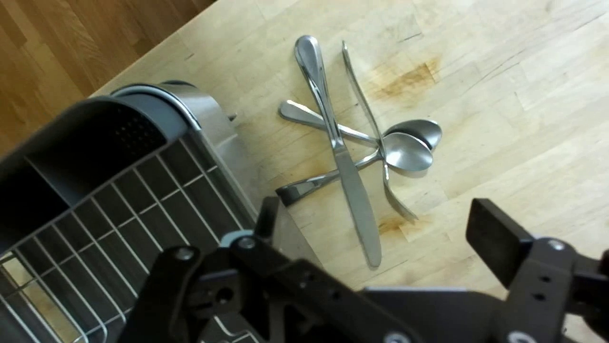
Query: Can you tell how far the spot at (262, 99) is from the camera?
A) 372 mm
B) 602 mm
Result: A)
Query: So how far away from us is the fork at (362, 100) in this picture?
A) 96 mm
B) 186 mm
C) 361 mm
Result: C)
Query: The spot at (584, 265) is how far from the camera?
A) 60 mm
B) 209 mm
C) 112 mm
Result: C)
